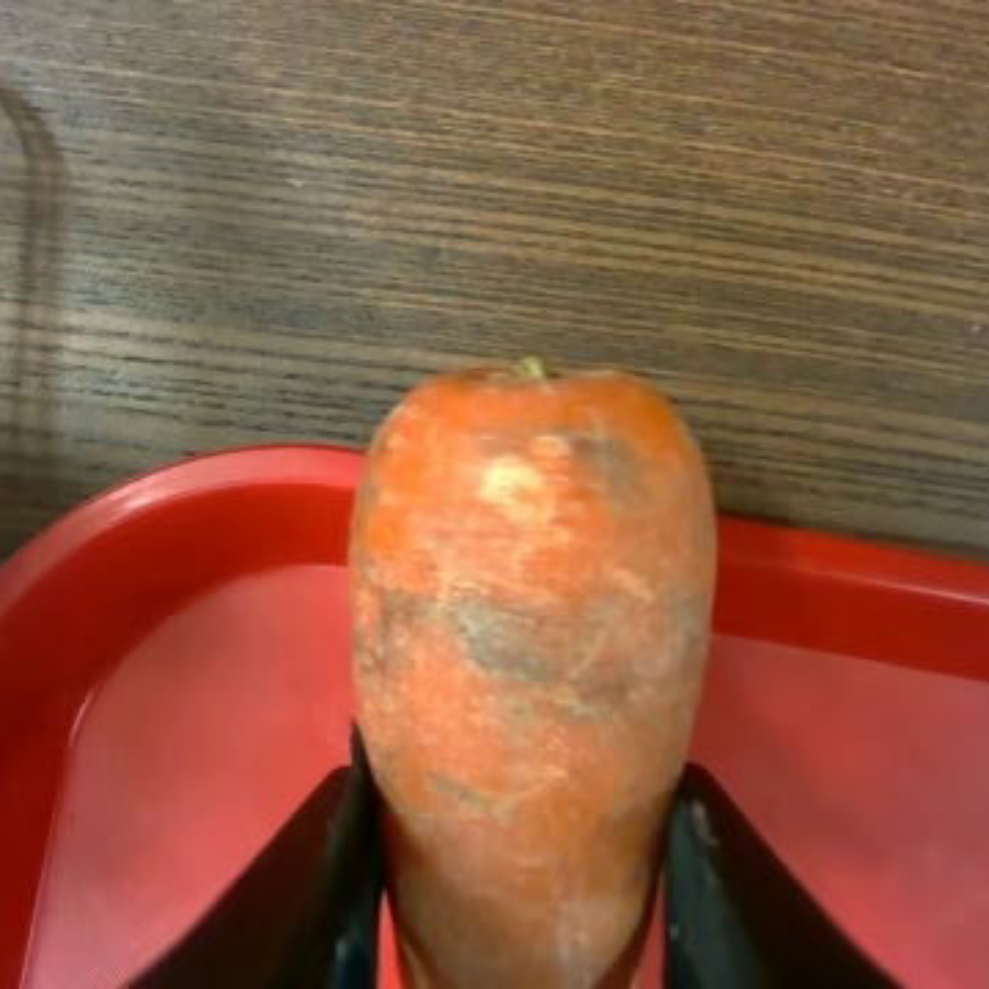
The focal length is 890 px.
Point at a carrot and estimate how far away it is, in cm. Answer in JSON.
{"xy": [534, 512], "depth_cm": 7.6}
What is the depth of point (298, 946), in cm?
6.2
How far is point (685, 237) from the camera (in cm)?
13.0
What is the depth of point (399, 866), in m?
0.088
